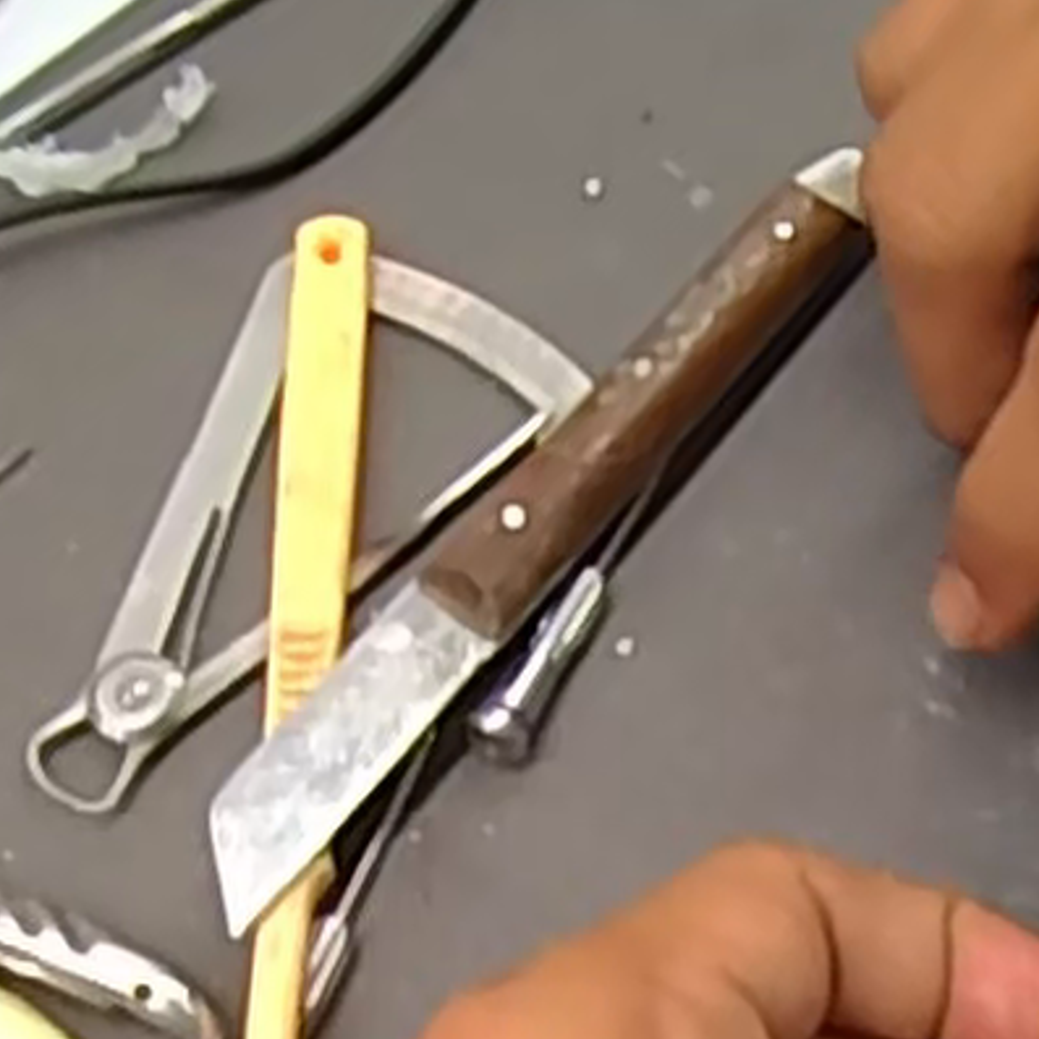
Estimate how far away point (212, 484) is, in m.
0.30
